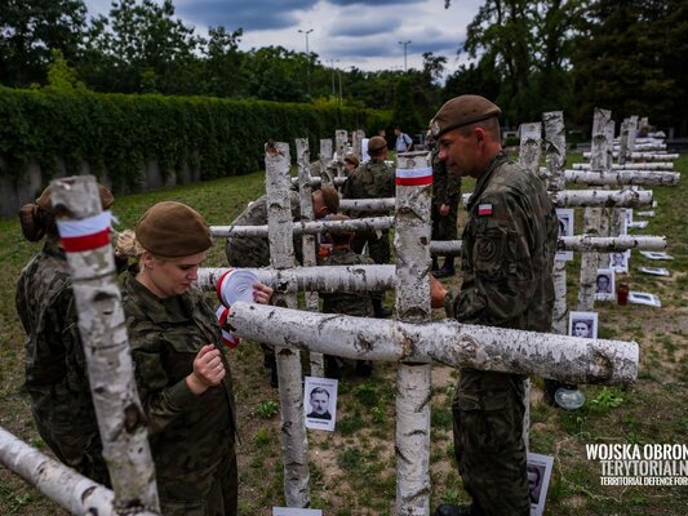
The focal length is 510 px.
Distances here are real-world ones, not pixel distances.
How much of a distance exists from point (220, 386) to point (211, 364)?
0.49 metres

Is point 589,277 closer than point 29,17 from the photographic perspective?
Yes

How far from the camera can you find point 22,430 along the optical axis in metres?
4.80

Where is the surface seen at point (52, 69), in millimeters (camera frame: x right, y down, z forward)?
(-16046, -10403, 27607)

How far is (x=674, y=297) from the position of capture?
7.54m

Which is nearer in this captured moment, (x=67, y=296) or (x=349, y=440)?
(x=67, y=296)

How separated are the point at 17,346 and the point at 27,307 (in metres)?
4.53

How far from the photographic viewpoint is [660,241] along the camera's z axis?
16.5 feet

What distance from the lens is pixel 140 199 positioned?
60.3 ft

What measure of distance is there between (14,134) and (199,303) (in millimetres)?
16178

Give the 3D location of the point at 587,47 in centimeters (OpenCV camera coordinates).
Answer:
(1488, -1290, 3220)

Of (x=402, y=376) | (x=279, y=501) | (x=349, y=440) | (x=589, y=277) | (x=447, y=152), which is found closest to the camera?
(x=402, y=376)

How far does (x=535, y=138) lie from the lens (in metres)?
4.26

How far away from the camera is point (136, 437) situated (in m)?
1.39

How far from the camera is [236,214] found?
14.5 meters

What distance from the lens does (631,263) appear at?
9253 mm

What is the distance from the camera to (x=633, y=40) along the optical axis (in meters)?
30.5

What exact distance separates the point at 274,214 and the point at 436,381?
3.02 m

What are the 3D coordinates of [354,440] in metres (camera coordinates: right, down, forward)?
(0.09, 1.62, 4.57)

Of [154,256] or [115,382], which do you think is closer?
[115,382]

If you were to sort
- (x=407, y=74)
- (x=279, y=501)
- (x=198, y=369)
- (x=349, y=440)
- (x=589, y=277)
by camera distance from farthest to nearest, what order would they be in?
1. (x=407, y=74)
2. (x=589, y=277)
3. (x=349, y=440)
4. (x=279, y=501)
5. (x=198, y=369)

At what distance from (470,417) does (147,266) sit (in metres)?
1.85

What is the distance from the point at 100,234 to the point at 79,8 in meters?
42.2
